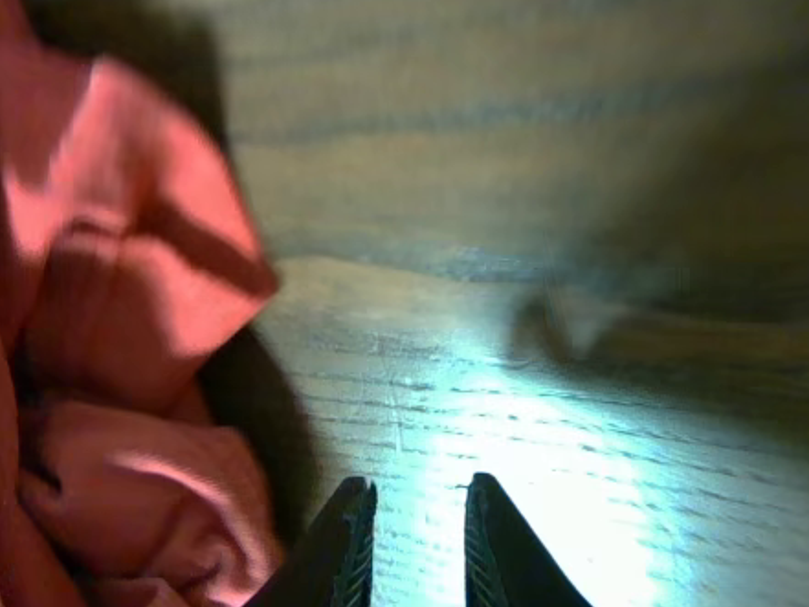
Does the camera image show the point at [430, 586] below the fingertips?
yes
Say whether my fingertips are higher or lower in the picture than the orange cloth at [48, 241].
lower
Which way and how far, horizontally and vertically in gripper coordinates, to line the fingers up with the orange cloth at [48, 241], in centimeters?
left 8.6 centimeters; up 2.8 centimeters
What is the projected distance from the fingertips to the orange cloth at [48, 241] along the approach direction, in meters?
0.057 meters
